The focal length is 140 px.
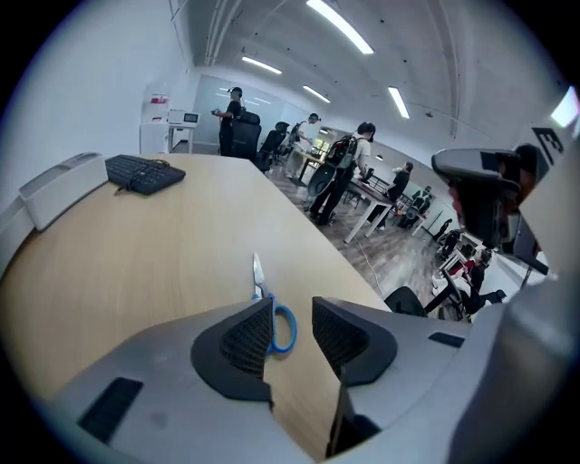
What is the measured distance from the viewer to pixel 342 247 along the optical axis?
5.714 ft

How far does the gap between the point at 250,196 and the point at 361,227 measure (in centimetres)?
255.4

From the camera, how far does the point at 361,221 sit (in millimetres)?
1667

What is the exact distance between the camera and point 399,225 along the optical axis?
4031 millimetres

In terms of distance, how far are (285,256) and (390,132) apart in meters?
5.47

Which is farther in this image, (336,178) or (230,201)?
(336,178)

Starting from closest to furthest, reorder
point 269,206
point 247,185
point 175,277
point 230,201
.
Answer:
1. point 175,277
2. point 230,201
3. point 269,206
4. point 247,185

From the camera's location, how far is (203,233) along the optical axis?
222mm

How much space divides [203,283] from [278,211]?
0.853 feet

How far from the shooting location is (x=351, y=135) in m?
1.33

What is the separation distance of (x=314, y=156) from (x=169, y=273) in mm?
3500

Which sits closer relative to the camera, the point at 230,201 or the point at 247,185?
the point at 230,201

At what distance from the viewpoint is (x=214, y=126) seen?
10.936ft

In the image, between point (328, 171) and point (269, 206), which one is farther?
point (328, 171)

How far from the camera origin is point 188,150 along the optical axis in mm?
2002

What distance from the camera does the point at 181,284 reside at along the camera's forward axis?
0.471 feet

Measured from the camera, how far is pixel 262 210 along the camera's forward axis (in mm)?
348

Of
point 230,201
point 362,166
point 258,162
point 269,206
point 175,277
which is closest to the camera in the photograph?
point 175,277

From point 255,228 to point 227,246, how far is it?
3.07 inches

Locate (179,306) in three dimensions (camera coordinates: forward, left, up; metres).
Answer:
(0.123, 0.134, -0.088)

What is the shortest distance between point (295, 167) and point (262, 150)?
57.74 inches

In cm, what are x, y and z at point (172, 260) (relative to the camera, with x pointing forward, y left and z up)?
(16.0, 17.6, -4.1)

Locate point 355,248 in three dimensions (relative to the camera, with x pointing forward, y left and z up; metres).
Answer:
(1.856, -0.885, -0.235)
